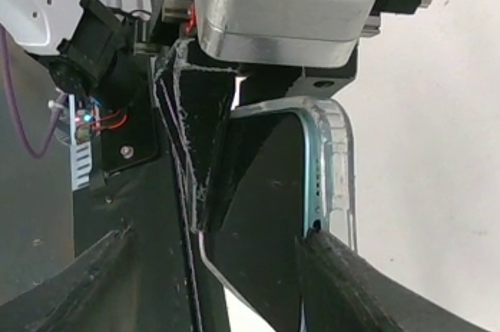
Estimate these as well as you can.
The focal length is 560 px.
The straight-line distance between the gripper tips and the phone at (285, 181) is 0.034 m.
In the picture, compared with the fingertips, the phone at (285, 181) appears higher.
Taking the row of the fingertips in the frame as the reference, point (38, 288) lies below it.
